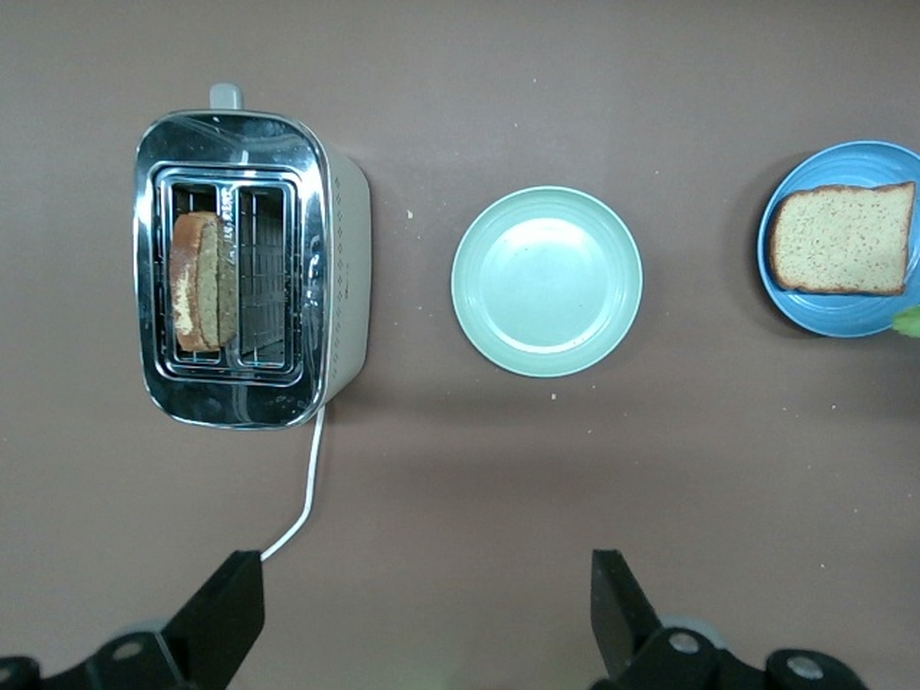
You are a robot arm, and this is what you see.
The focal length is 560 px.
Prompt: Before grasping the toaster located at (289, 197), what lateral and vertical alignment move is needed? (in inches) No need to be exact.
Response: left 5 inches, up 6 inches

Prompt: If we only count the gripper's forward direction, how far is the toaster from the fingertips? (in inches) No need to be exact.
Response: about 11 inches

